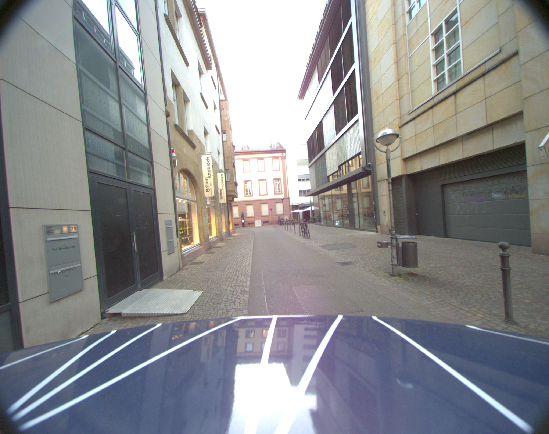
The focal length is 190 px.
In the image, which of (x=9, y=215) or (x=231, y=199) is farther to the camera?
(x=231, y=199)

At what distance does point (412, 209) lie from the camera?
957 cm

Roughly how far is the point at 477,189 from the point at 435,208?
174 centimetres

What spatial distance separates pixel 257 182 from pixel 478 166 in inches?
1211

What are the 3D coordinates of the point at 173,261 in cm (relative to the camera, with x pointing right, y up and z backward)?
(-303, -126, -573)

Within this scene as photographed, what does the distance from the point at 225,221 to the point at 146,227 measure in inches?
492

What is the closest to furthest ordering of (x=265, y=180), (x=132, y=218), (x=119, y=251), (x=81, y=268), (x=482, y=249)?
(x=81, y=268), (x=119, y=251), (x=132, y=218), (x=482, y=249), (x=265, y=180)

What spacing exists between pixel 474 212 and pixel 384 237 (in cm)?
413

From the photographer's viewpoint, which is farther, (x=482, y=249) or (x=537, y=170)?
(x=482, y=249)

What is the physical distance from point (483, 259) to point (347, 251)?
4.02 meters

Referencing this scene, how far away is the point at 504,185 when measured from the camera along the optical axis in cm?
619

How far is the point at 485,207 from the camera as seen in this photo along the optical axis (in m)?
6.79

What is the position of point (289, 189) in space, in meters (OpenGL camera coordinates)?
(2.55, 5.49, -35.79)

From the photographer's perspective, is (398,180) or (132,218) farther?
(398,180)

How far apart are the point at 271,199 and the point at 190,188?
26537mm

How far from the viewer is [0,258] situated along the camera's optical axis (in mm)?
1969

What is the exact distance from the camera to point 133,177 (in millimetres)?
4765

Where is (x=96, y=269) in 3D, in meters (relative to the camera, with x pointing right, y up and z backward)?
(-2.90, -0.81, -3.12)

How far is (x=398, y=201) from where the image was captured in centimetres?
1030

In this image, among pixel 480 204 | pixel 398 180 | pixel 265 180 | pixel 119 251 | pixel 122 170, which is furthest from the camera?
pixel 265 180

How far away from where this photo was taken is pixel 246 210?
35128 millimetres

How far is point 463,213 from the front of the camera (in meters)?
7.52

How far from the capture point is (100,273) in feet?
10.2
